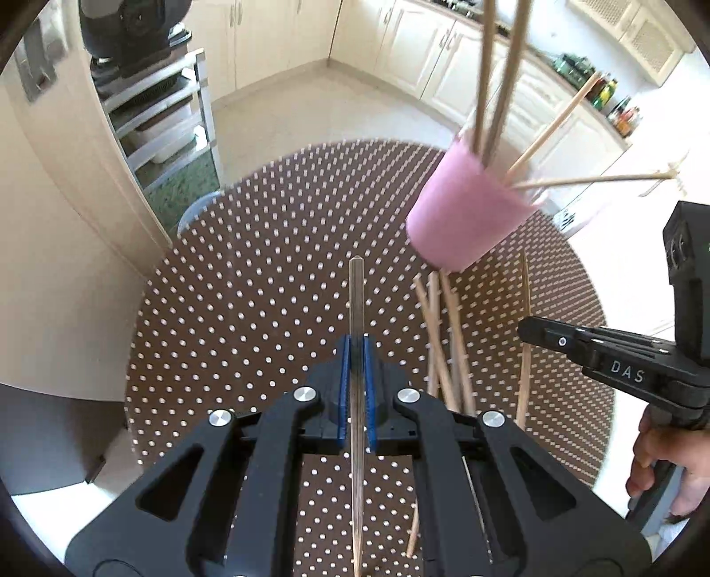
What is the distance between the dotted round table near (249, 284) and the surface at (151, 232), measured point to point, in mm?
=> 171 millimeters
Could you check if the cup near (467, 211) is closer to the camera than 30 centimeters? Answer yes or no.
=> Yes
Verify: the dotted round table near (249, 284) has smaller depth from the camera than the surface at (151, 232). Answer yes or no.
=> Yes
